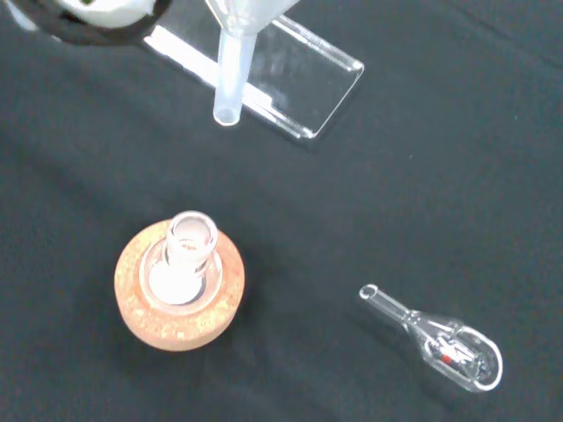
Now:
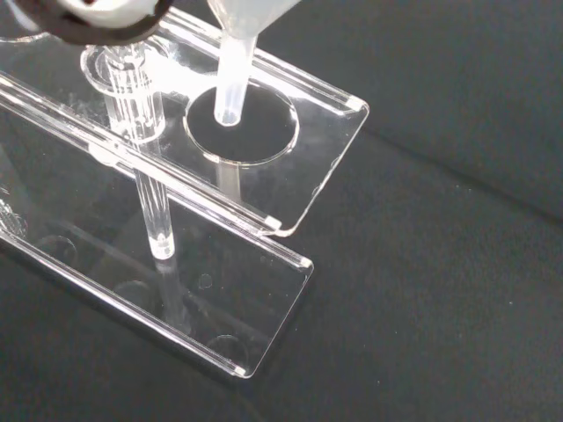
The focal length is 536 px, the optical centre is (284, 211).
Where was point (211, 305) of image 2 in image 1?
[281, 87]
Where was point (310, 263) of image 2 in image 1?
[361, 66]
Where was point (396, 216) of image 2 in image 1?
[429, 44]
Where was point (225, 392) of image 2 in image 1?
[293, 146]
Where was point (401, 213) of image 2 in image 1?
[433, 42]
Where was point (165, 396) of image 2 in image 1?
[247, 142]
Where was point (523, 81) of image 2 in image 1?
out of view
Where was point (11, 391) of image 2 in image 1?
[126, 122]
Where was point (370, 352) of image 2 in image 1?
[406, 134]
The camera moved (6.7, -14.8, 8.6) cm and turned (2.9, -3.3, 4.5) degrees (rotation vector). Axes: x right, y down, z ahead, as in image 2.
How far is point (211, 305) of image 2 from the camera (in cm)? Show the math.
Same point in image 1: (281, 87)
Lens distortion: small
With the camera's turn undone = (281, 87) rotated by (-2.9, 3.3, -4.5) degrees = (303, 115)
Parallax in y = 115 - 305 = -190 px
Pixels from centre = 115 - 211 = -96 px
Depth = (focal length * move down - pixels from centre * move ahead) / parallax = (536 * (-14.8) - (-96) * 8.6) / (-190) = (-7932.8 - (-825.6)) / (-190) = -7107.2 / (-190) = 37.4 cm
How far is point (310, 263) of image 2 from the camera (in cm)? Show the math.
Same point in image 1: (361, 66)
Lens distortion: small
With the camera's turn undone = (361, 66) rotated by (-2.9, 3.3, -4.5) degrees = (381, 87)
Parallax in y = 87 - 263 = -176 px
Pixels from centre = 87 - 211 = -124 px
Depth = (focal length * move down - pixels from centre * move ahead) / parallax = (536 * (-14.8) - (-124) * 8.6) / (-176) = (-7932.8 - (-1066.4)) / (-176) = -6866.4 / (-176) = 39.0 cm
